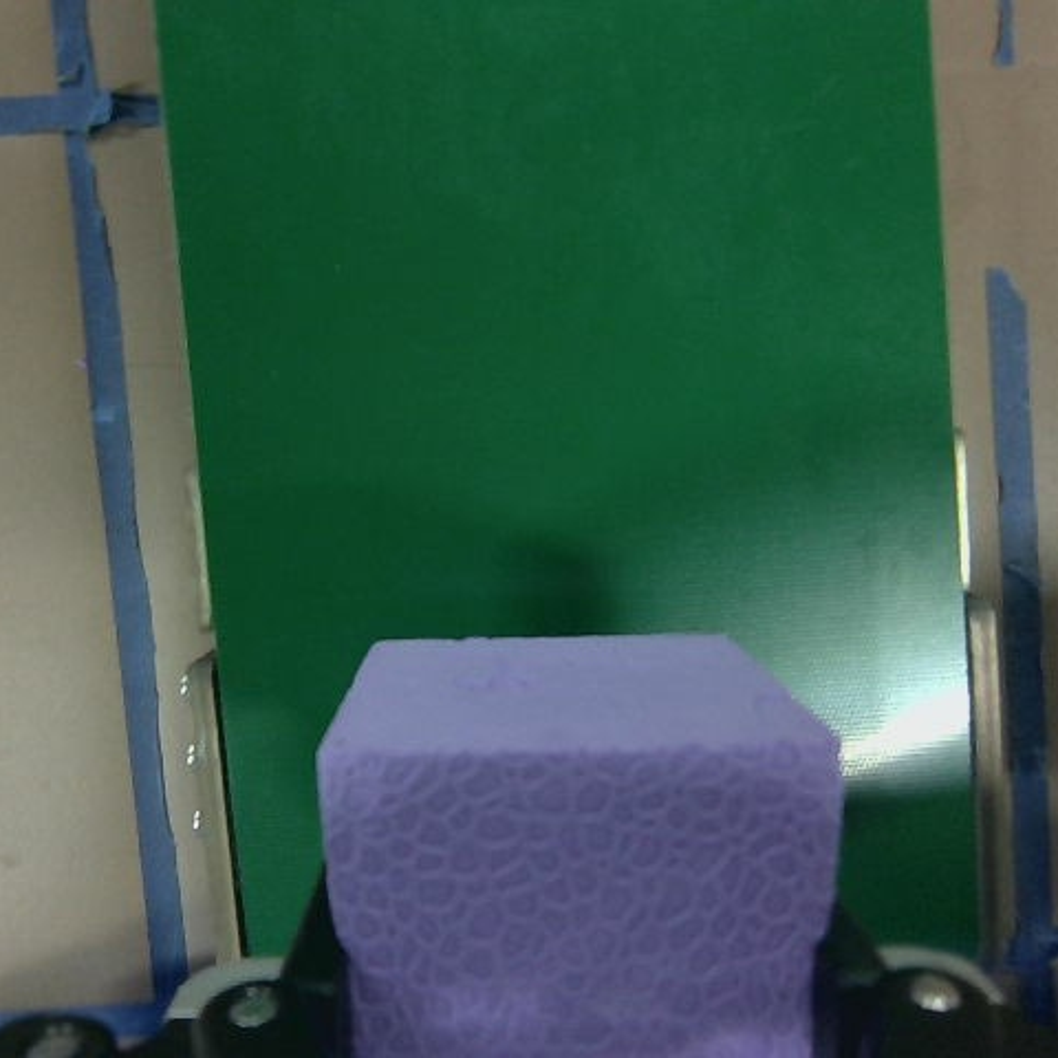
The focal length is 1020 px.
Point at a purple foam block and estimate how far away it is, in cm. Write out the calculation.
Position in the image: (580, 849)
Endpoints: (325, 846), (838, 846)
Span in pixels = 838 - 325 = 513 px
Real span ~ 6.2 cm
Distance = focal length * real span / span in pixels = 1020 * 6.2 / 513 = 12.3 cm
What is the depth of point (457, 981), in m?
0.123
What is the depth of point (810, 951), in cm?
12.5
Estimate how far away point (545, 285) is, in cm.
19.6
